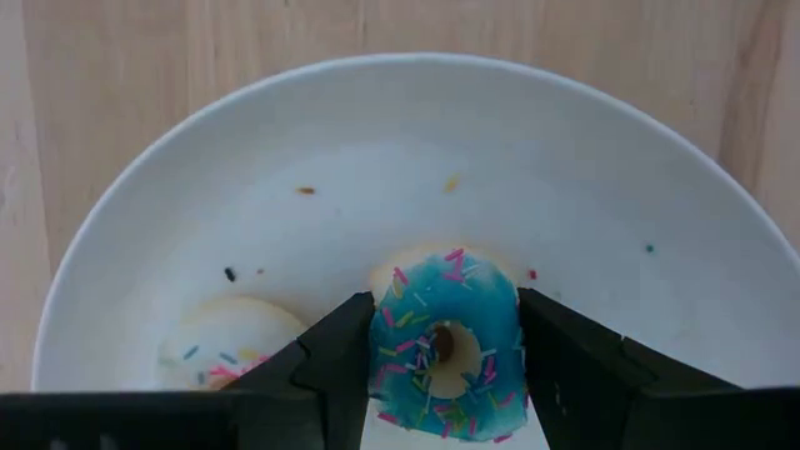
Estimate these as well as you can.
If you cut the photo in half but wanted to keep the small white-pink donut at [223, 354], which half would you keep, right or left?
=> Left
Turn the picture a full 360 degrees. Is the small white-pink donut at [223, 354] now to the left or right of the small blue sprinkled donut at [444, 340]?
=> Left
